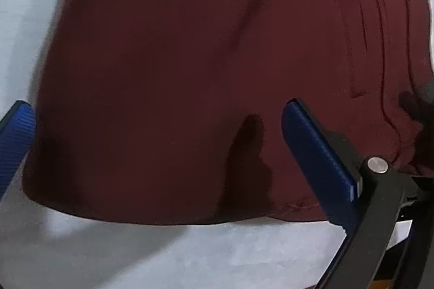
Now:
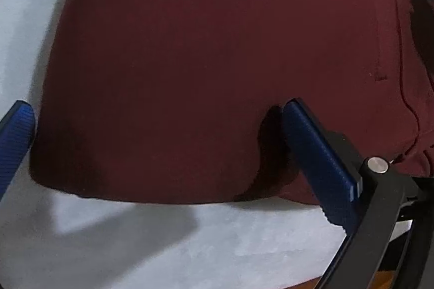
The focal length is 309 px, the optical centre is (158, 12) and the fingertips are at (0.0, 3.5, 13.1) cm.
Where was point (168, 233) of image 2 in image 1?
[163, 242]
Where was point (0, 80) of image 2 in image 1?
out of view
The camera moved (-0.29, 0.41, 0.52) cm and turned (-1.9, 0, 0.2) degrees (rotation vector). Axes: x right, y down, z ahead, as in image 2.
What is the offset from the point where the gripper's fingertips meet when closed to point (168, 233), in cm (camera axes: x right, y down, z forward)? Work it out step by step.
Same point in image 1: (163, 242)
Lens distortion: too large to triangulate
Estimated depth ≈ 13.7 cm
Right of the camera ≈ 0.6 cm
Down from the camera ≈ 12.1 cm
Offset = (right, down, depth) − fingertips = (0.6, 12.1, 13.7) − (0.0, 3.5, 13.1) = (0.6, 8.6, 0.6) cm
Between the fingers? no
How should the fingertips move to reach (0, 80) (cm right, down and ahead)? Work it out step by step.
Same point in image 1: out of view, so can't triangulate
Estimated depth ≈ 14.4 cm
Right of the camera ≈ -8.3 cm
Down from the camera ≈ 3.5 cm
Offset = (right, down, depth) − fingertips = (-8.3, 3.5, 14.4) − (0.0, 3.5, 13.1) = (-8.3, 0.0, 1.3) cm
Between the fingers? no
